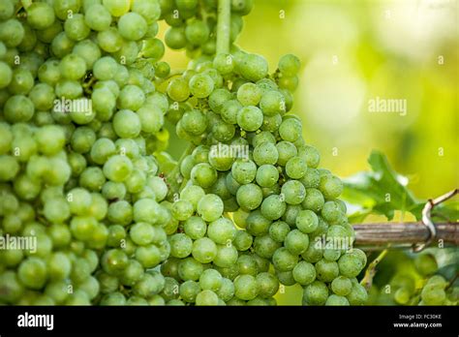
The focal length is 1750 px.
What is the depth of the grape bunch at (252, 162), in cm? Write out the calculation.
Edge pixels: (247, 52), (249, 304)
Real span ≈ 13.1 cm
Span in the image = √((249 - 247)² + (304 - 52)²) = 252 px
Depth = focal length · real span / span in the image = 1750 · 13.1 / 252 = 91.0 cm
